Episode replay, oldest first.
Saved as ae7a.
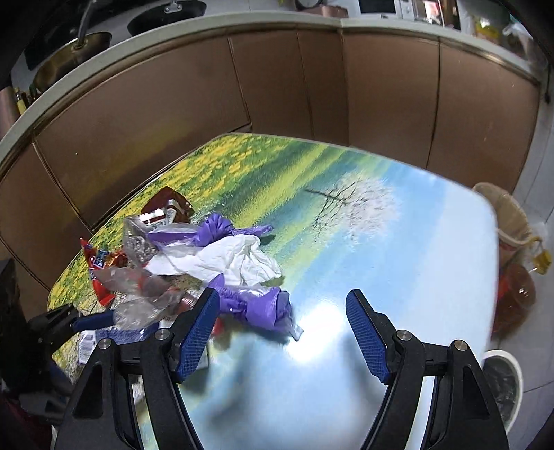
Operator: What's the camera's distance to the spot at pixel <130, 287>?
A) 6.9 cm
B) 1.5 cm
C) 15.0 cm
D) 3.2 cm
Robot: C
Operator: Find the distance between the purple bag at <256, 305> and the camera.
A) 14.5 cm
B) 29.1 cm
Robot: A
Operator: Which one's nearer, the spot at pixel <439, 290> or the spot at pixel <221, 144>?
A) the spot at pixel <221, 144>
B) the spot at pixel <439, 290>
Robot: B
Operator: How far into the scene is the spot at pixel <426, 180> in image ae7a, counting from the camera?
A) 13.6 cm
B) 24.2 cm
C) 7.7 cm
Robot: B
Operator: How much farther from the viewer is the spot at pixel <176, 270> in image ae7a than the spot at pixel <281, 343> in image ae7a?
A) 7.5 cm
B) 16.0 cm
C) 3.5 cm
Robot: C
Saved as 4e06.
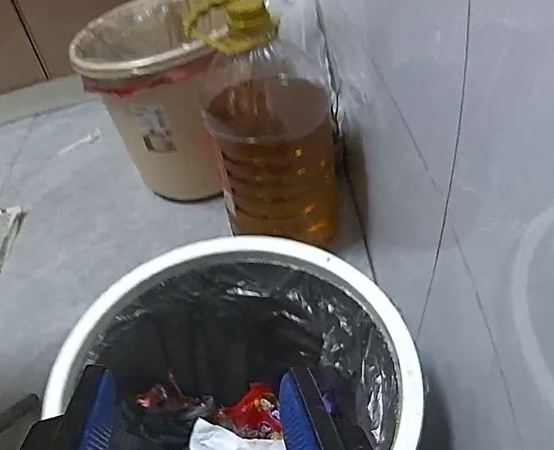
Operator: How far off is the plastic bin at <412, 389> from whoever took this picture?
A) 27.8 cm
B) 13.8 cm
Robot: A
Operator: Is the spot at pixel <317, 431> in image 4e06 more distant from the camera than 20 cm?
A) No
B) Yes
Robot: A
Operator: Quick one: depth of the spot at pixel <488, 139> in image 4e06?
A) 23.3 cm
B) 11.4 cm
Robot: A
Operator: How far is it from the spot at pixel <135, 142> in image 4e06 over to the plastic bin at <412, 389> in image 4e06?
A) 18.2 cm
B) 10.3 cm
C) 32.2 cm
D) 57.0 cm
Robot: D
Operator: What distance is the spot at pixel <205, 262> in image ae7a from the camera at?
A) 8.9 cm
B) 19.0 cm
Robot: B
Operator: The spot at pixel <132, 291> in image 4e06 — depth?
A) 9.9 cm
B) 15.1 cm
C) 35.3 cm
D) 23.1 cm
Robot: C
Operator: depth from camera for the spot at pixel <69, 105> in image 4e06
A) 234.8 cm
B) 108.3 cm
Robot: B
